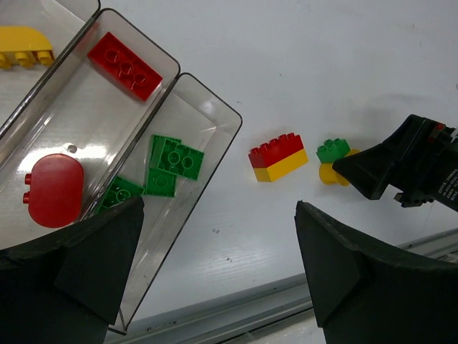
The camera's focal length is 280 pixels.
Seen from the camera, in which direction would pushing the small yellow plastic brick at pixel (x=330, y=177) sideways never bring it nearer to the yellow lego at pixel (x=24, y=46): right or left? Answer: right
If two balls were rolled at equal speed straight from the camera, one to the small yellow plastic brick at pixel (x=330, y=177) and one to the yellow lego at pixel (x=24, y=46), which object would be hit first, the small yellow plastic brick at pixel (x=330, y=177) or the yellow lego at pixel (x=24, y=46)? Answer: the yellow lego
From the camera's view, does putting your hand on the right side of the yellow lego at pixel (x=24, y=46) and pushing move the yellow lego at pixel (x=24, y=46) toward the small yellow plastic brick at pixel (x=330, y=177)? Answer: no
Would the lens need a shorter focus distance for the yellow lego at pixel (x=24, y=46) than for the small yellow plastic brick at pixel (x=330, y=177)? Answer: yes
